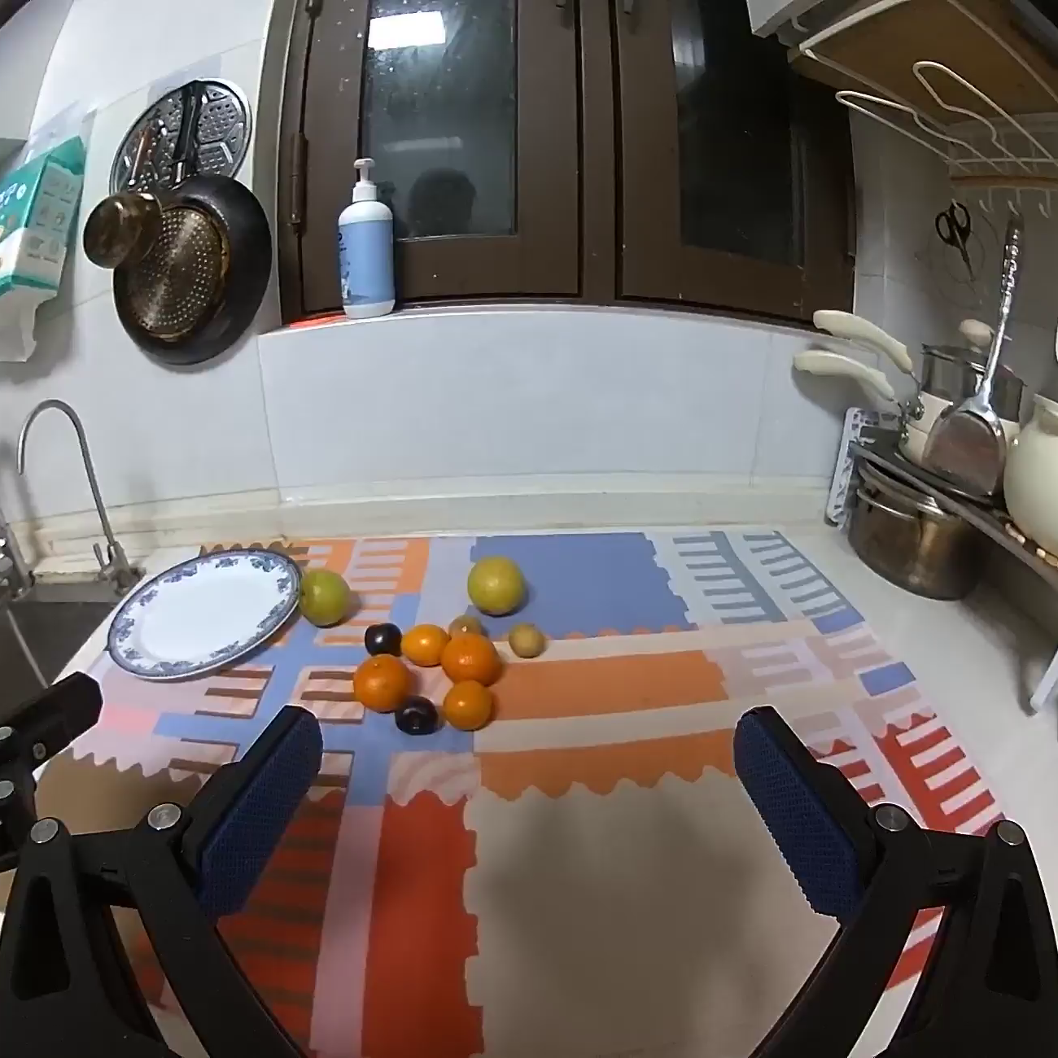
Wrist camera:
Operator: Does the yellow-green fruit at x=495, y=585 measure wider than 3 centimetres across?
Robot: yes
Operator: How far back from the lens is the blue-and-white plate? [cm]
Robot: 41.4 centimetres
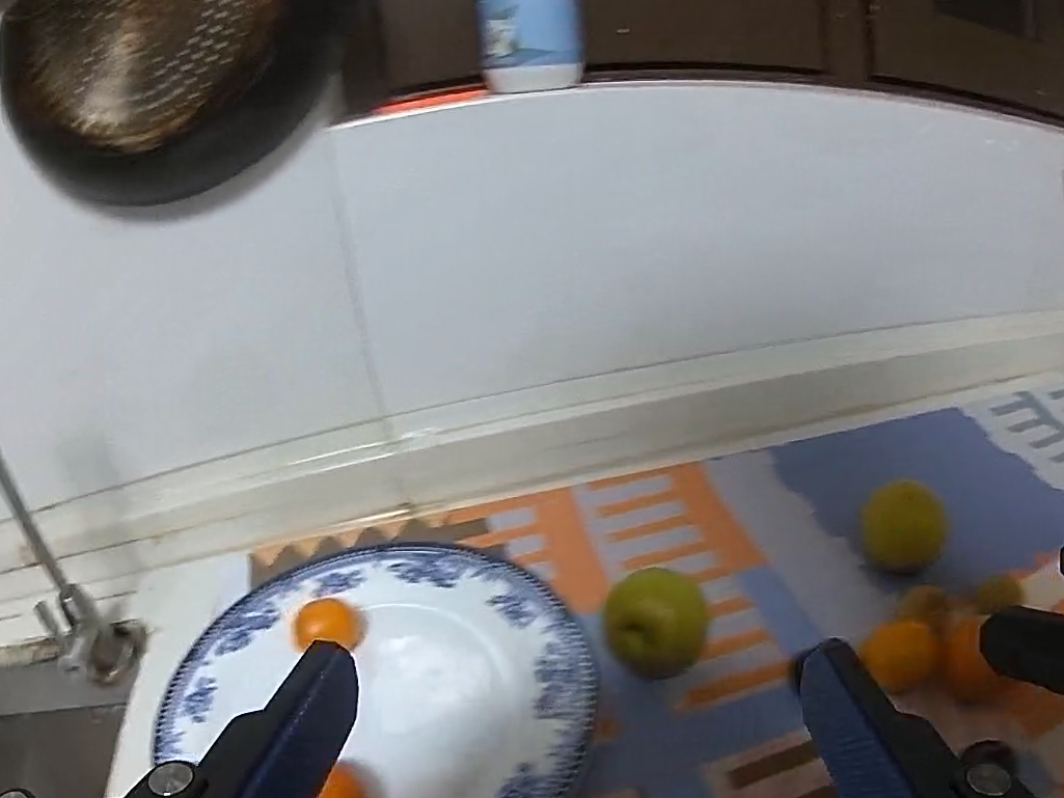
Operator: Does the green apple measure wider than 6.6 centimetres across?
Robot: no
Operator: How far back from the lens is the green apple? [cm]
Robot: 26.3 centimetres
